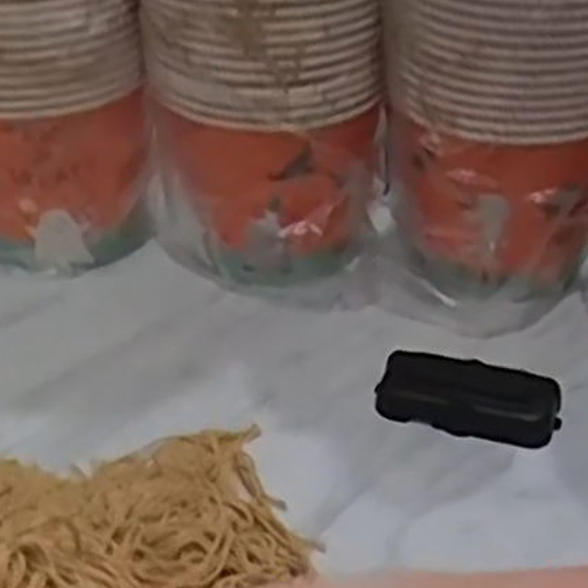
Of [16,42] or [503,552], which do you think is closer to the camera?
[503,552]

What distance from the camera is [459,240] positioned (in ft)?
2.129

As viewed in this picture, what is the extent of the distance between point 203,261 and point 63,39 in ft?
0.608

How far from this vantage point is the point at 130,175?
0.738 m

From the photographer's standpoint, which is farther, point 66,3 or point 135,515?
point 66,3

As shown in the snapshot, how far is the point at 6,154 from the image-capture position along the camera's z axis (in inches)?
26.86

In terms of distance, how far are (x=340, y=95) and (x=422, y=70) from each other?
0.053 metres

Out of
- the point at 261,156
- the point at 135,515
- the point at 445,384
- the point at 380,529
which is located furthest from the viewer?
the point at 261,156

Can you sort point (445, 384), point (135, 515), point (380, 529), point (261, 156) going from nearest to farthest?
point (135, 515) → point (380, 529) → point (445, 384) → point (261, 156)

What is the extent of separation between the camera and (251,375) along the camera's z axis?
2.092ft

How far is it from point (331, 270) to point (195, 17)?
19.3 cm

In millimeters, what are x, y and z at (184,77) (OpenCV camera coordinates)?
(-69, -135, 636)

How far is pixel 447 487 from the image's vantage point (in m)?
0.550

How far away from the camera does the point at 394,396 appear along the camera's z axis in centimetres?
60.2

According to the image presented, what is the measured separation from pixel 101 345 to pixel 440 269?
232 mm

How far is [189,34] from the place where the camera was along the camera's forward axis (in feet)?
2.027

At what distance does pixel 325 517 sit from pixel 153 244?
1.017 ft

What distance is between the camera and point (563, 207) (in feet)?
2.084

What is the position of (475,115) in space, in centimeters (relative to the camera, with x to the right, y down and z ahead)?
(11.2, -11.0, 62.0)

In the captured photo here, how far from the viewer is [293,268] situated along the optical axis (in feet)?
2.291

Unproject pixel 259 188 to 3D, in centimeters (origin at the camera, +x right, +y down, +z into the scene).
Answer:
(-2.3, -7.0, 67.1)

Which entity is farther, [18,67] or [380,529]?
[18,67]

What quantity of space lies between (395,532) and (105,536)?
155 mm
